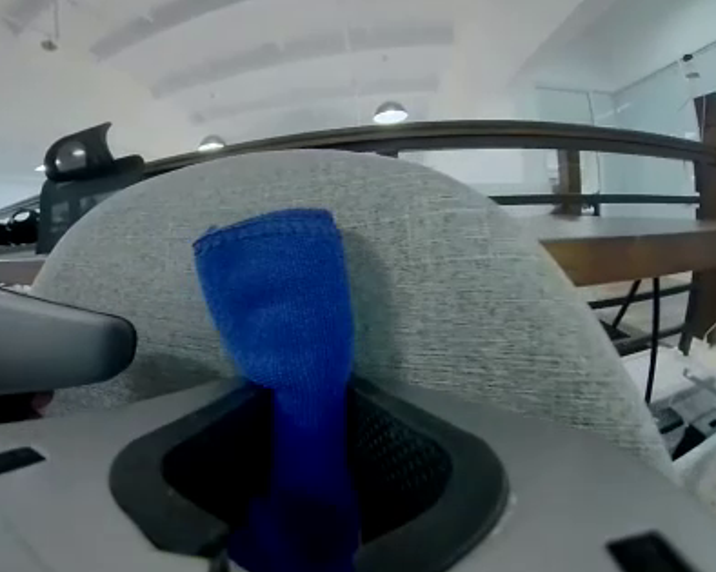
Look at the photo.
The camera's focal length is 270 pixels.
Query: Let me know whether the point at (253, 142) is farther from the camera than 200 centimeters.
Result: no
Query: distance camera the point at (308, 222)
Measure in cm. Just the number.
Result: 9.6
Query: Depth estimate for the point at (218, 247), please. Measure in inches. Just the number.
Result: 3.7
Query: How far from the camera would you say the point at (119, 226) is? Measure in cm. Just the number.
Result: 11.2
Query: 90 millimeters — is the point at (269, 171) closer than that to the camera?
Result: no
